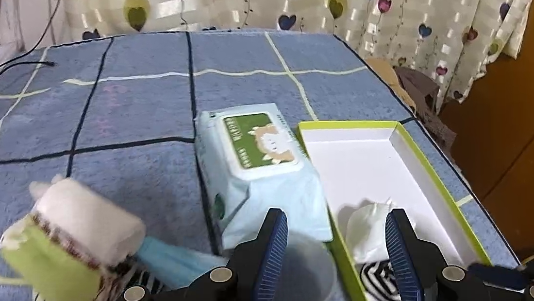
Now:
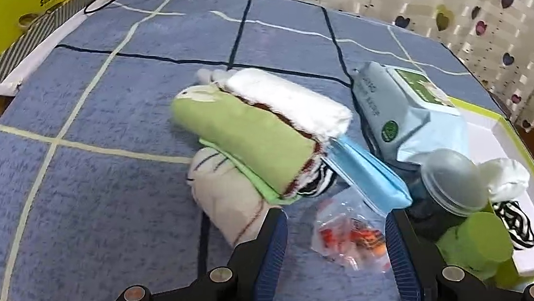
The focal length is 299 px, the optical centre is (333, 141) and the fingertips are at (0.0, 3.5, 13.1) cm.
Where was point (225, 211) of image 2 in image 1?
out of view
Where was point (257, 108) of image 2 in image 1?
[53, 243]
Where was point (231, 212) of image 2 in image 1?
out of view
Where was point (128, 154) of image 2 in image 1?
[4, 281]
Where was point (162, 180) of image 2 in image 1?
out of view
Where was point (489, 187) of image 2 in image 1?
[354, 254]
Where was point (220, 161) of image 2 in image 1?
[42, 300]
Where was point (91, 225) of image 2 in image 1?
out of view
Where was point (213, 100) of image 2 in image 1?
[19, 245]
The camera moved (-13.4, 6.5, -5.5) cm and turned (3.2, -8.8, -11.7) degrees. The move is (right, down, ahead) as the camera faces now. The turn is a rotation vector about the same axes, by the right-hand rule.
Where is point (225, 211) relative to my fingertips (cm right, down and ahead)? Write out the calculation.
Same point in image 1: out of view, so can't triangulate
Depth by eye ≈ 18.2 cm
Right of the camera ≈ -7.0 cm
Down from the camera ≈ 4.6 cm
From the fingertips = (right, down, depth) - fingertips = (-7.0, 4.6, 18.2) - (0.0, 3.5, 13.1) = (-7.0, 1.1, 5.1) cm
Between the fingers? no
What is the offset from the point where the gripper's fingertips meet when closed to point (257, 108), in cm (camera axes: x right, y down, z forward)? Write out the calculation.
Same point in image 1: (53, 243)
Lens distortion: too large to triangulate
Depth by eye ≈ 21.4 cm
Right of the camera ≈ -5.6 cm
Down from the camera ≈ -2.4 cm
From the fingertips = (right, down, depth) - fingertips = (-5.6, -2.4, 21.4) - (0.0, 3.5, 13.1) = (-5.6, -5.9, 8.3) cm
Between the fingers? no
